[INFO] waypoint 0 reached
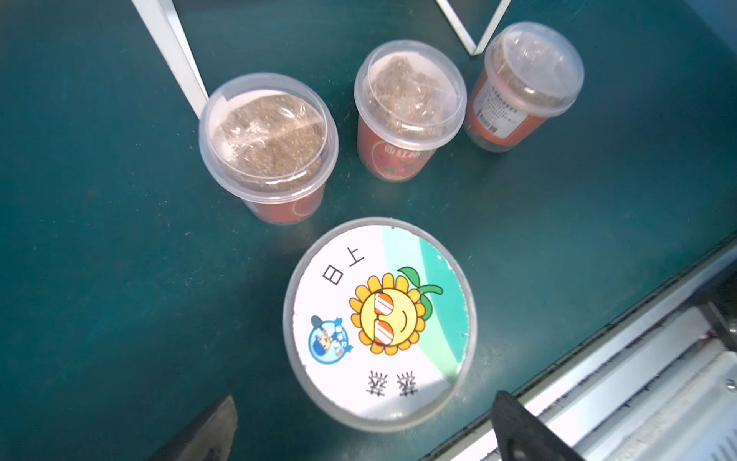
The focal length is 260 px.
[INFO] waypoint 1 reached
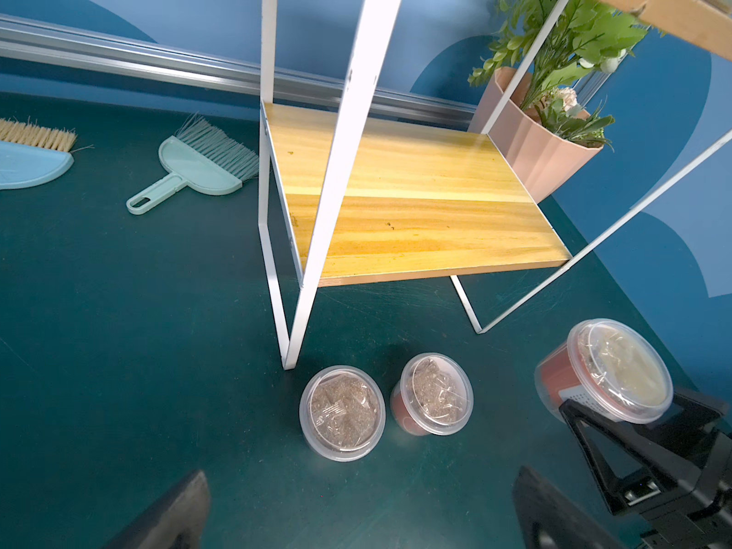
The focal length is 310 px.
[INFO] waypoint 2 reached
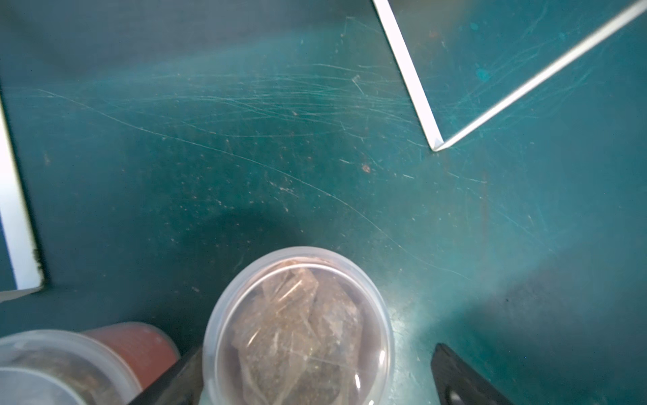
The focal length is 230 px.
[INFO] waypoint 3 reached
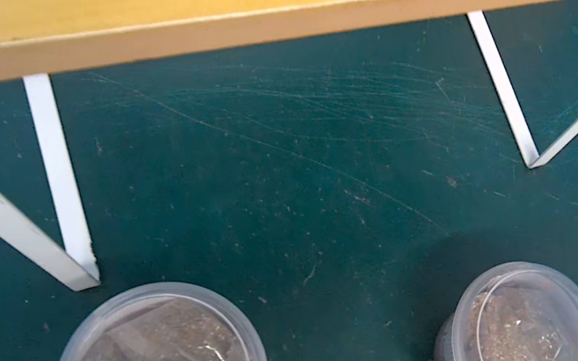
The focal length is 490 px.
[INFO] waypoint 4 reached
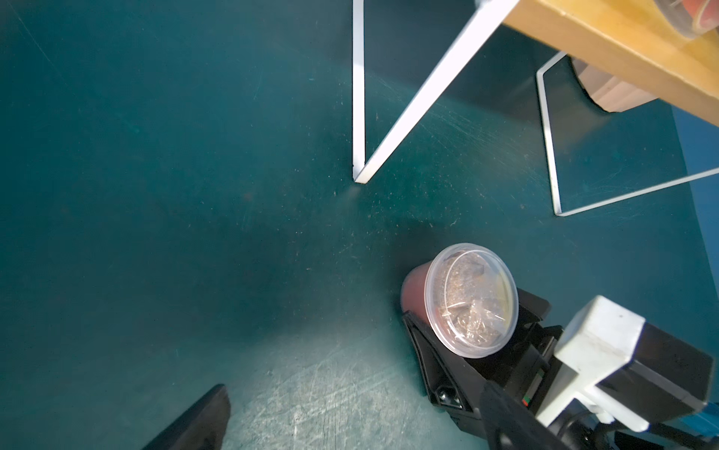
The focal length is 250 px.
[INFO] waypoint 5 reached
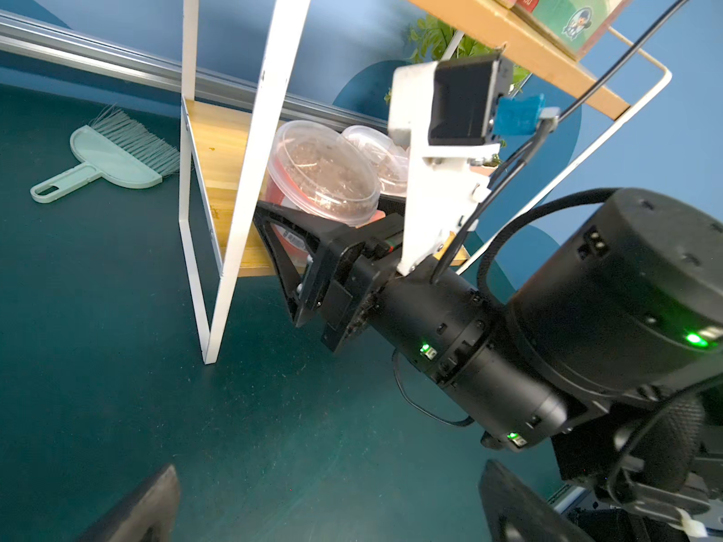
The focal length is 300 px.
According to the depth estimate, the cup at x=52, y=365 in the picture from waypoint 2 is 8.0cm from the camera.
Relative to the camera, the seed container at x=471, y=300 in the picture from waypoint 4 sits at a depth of 18.3cm.
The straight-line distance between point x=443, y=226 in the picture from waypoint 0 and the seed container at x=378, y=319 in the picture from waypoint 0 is 13.5cm.
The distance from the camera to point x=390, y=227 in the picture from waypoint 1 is 26.1cm.
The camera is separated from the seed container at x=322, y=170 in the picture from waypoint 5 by 19.3cm.
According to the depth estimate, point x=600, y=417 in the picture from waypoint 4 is 13.8cm from the camera.
